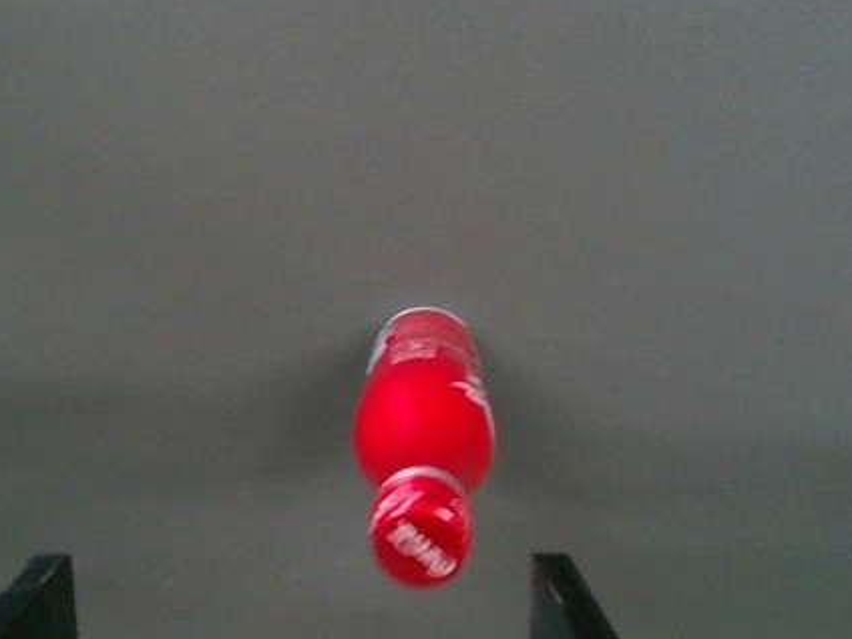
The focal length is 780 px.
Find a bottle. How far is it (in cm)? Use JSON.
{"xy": [424, 420], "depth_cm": 26.0}
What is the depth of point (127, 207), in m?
0.387
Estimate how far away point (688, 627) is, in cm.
40.6
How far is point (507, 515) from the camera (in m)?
0.402
